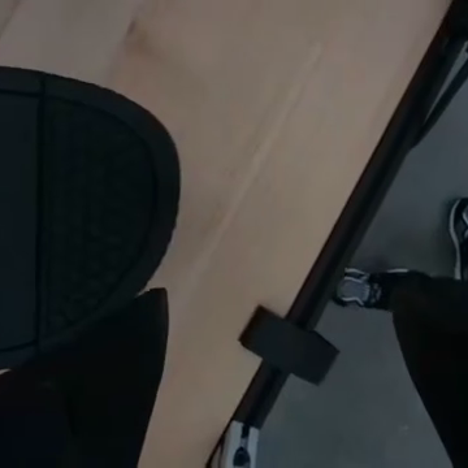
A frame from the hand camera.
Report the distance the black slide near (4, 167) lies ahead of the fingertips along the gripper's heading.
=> Around 3.4 cm forward.
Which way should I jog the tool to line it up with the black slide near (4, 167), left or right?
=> Pretty sure it's left.
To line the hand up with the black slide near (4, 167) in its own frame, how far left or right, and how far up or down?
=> The gripper should go 8.6 cm left and 3.2 cm up.
